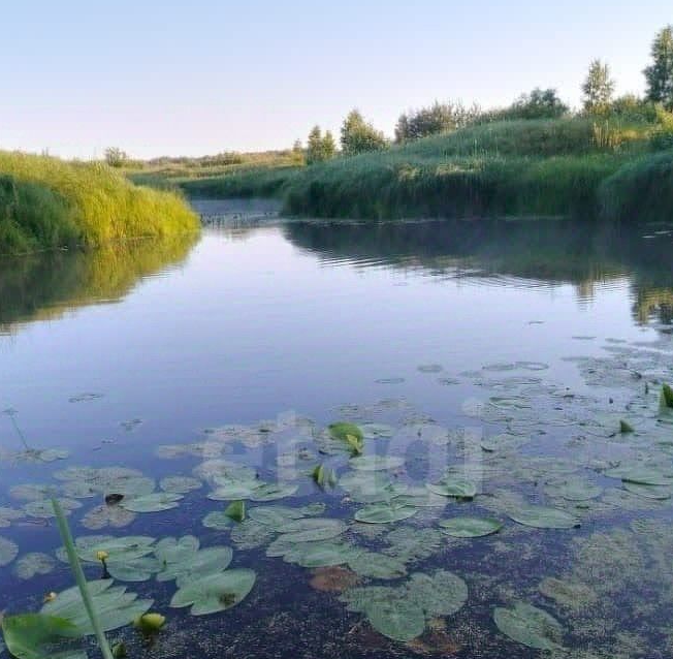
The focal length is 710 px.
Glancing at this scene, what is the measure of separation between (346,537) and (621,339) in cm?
228

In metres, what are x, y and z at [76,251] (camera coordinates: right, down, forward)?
(-3.31, -0.99, 9.07)

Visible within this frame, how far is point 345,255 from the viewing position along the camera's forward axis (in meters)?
8.23

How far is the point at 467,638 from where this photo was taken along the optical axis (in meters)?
1.27

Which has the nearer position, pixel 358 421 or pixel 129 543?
pixel 129 543

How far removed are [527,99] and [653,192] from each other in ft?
48.6

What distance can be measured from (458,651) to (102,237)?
9782mm

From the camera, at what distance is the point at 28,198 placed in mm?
8867

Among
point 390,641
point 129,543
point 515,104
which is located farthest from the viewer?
point 515,104

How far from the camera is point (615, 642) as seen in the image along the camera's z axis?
123 cm

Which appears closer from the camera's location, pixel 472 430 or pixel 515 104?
pixel 472 430

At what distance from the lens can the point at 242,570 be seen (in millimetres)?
1493

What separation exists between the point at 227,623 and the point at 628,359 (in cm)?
225

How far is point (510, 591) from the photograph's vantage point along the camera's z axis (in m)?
1.40

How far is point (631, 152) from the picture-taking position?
42.3 feet

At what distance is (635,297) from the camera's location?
454 cm

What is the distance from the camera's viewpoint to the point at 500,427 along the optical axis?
2.31 m

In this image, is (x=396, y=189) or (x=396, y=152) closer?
(x=396, y=189)

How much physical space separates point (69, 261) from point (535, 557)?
731cm

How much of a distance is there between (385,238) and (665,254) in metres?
4.47

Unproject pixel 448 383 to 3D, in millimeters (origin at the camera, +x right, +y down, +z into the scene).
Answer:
(447, 216, 2821)

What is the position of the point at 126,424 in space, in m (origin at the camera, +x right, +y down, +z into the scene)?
(-0.75, 0.34, 2.53)

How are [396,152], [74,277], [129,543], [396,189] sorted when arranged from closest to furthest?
[129,543] < [74,277] < [396,189] < [396,152]
